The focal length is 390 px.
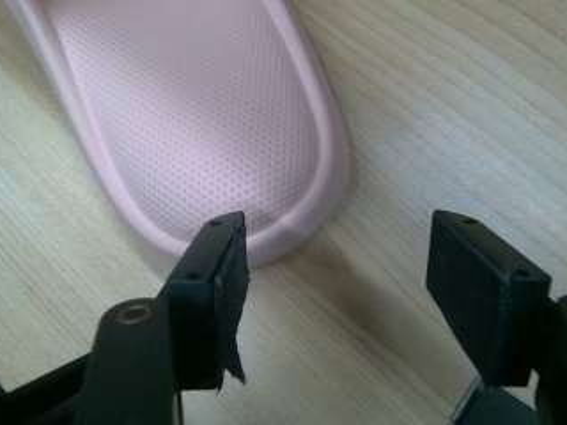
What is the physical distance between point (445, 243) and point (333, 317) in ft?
0.209

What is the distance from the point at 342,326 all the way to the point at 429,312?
3.2 cm

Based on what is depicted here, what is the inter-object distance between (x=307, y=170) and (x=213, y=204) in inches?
1.22

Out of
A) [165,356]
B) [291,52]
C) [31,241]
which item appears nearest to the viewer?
[165,356]

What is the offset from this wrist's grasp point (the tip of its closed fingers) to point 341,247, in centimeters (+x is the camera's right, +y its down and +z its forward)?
(0.7, 0.7, 3.4)

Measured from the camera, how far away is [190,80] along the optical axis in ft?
0.412

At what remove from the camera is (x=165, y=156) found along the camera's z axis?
0.400ft

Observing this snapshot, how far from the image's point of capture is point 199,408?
0.140 metres

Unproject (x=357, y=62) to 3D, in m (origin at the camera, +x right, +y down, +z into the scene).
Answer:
(0.030, -0.062, 0.157)

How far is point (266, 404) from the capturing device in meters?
0.138

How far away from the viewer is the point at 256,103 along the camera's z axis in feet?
0.402

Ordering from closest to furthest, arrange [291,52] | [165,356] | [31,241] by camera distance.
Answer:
[165,356] < [291,52] < [31,241]

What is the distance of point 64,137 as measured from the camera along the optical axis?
0.530 feet

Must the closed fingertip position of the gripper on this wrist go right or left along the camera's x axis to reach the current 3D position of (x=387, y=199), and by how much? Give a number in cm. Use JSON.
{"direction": "right", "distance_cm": 2.5}

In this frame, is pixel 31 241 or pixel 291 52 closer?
pixel 291 52

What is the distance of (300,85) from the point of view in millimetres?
128

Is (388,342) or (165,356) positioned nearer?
(165,356)

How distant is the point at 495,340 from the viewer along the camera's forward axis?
70mm

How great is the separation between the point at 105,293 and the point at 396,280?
0.110 metres

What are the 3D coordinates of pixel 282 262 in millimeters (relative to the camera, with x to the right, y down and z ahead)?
(0, 19, 146)

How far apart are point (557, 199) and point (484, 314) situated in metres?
0.098

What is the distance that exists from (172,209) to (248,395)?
7.3 centimetres

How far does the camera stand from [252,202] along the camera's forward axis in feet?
0.390

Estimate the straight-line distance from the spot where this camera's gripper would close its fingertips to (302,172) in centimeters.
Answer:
2.3

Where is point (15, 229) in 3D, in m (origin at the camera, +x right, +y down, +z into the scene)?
(-0.105, 0.007, 0.157)

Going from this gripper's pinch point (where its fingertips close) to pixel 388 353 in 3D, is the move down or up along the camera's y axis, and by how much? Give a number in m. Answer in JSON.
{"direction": "down", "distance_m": 0.045}

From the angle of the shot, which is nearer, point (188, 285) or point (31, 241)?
point (188, 285)
